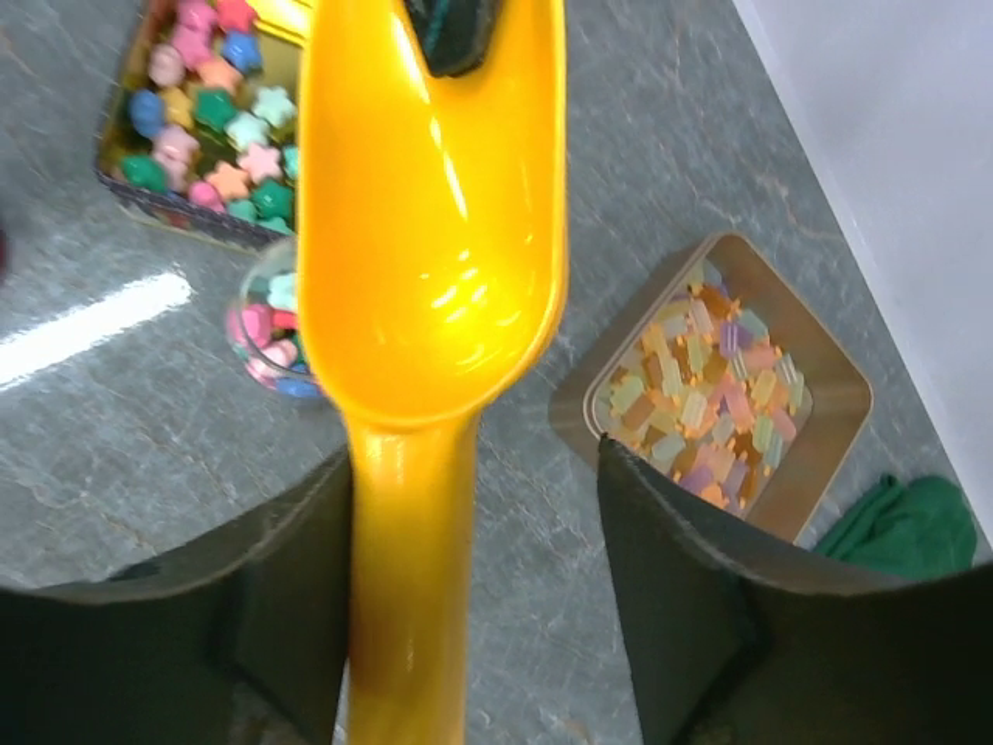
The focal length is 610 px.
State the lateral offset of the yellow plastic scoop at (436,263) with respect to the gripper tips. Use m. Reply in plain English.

Probably 0.010 meters to the left.

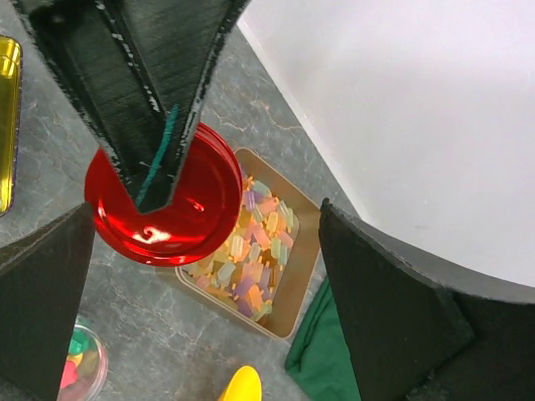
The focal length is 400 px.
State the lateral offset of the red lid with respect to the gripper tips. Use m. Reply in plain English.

Probably 0.011 meters to the left.

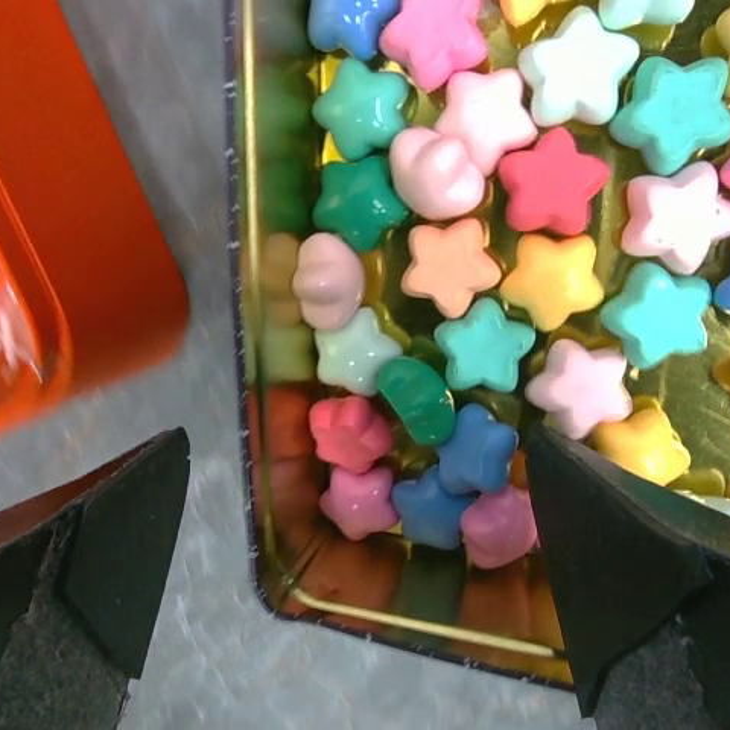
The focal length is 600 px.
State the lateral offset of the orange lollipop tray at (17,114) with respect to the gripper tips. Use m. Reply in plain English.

Probably 0.084 meters to the left.

